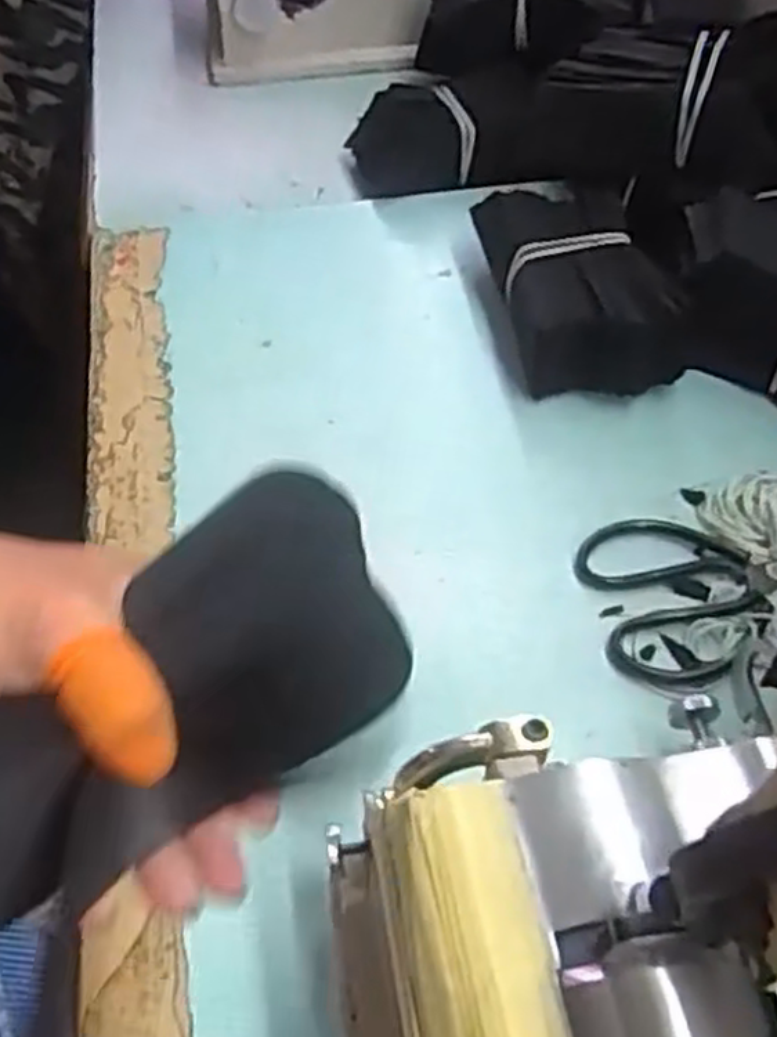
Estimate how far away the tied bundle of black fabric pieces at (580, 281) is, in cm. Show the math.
Endpoints: (495, 295), (682, 295)
Physical span ≈ 12.7 cm
Span in the image = 682 − 495 = 187 px
Focal length ≈ 960 px
Depth = focal length × physical span ÷ span in the image = 960 × 12.7 ÷ 187 = 65.2 cm
